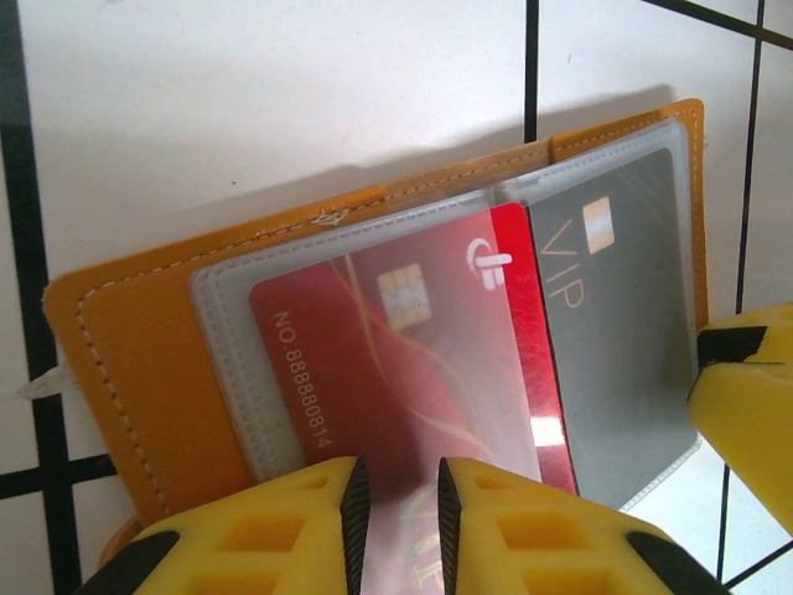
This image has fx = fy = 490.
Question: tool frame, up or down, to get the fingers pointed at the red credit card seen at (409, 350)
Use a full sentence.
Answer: In the gripper's own frame, the vertical direction toward the red credit card seen at (409, 350) is up.

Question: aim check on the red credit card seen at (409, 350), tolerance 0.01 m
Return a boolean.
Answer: false

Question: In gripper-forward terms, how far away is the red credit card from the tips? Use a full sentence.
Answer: The remaining forward travel before the fingers are even with the red credit card is 0.008 m.

